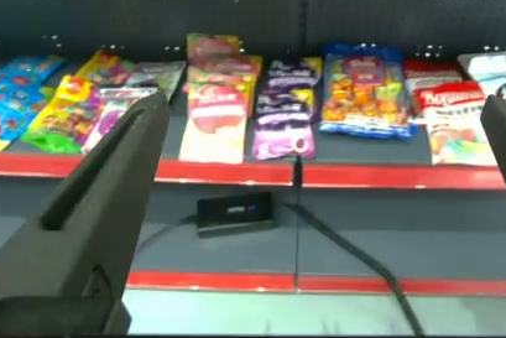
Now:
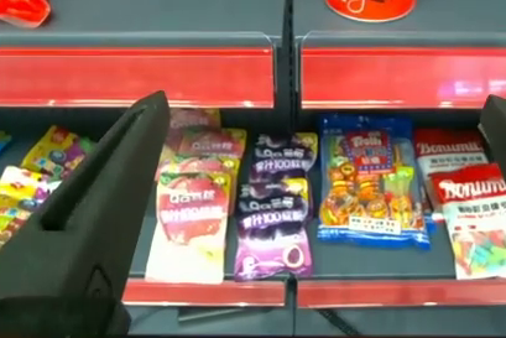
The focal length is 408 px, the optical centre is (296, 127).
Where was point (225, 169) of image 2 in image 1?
[245, 81]
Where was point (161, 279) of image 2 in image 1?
[192, 159]
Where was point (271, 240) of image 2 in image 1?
[282, 132]
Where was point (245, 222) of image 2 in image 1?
[261, 120]
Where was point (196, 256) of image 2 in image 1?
[220, 142]
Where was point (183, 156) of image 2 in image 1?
[209, 72]
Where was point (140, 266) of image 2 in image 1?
[173, 150]
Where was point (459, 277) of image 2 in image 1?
[434, 163]
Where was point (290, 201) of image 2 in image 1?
[297, 106]
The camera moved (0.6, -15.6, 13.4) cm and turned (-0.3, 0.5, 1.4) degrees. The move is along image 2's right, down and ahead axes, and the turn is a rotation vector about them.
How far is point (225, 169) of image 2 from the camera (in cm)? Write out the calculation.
In image 1: (245, 81)
Lens distortion: small
Without the rotation = (245, 81) rotated by (0.3, -0.5, -1.4) degrees = (240, 80)
Shift in y = 80 − 169 = -89 px
Pixels from centre = 80 − 127 = -47 px
Depth = (focal length × move down − pixels from centre × move ahead) / shift = (408 × (-15.6) − (-47) × 13.4) / (-89) = (-6364.8 − (-629.8)) / (-89) = -5735 / (-89) = 64.4 cm
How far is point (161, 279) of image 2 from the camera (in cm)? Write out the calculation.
In image 1: (192, 159)
Lens distortion: small
Without the rotation = (192, 159) rotated by (0.3, -0.5, -1.4) degrees = (189, 160)
Shift in y = 160 − 279 = -119 px
Pixels from centre = 160 − 127 = 33 px
Depth = (focal length × move down − pixels from centre × move ahead) / shift = (408 × (-15.6) − 33 × 13.4) / (-119) = (-6364.8 − 442.2) / (-119) = -6807 / (-119) = 57.2 cm
